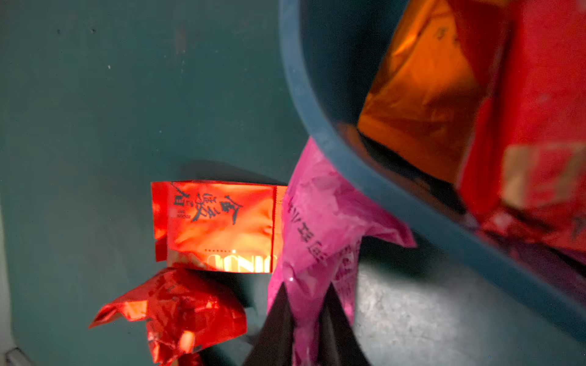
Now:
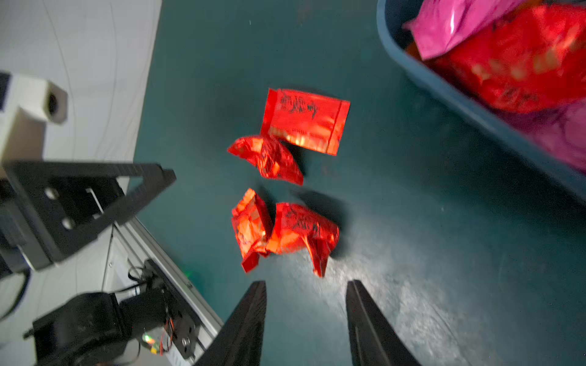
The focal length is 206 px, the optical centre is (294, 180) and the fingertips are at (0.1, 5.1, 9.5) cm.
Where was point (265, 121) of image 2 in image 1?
[158, 235]
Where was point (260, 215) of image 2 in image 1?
out of view
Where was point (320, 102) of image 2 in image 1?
[242, 195]
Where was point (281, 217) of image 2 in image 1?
out of view
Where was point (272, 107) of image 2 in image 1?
[163, 212]
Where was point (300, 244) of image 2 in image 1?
out of view
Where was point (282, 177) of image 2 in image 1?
[204, 346]
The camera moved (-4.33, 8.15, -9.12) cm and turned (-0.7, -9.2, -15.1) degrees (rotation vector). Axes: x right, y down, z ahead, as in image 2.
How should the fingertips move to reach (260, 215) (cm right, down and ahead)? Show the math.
Same point in image 1: out of view, so can't triangulate
Depth ≈ 24.6 cm
Right of the camera ≈ -4.0 cm
Down from the camera ≈ 3.9 cm
Offset = (right, down, depth) - fingertips = (-4.0, 3.9, 24.6) - (0.1, 5.1, 9.5) = (-4.1, -1.2, 15.1) cm
Between the fingers? no
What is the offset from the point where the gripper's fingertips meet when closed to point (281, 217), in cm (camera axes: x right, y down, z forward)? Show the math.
Same point in image 1: out of view, so can't triangulate
Depth ≈ 20.5 cm
Right of the camera ≈ -1.3 cm
Down from the camera ≈ 3.4 cm
Offset = (right, down, depth) - fingertips = (-1.3, 3.4, 20.5) - (0.1, 5.1, 9.5) = (-1.4, -1.7, 11.0) cm
Between the fingers? no
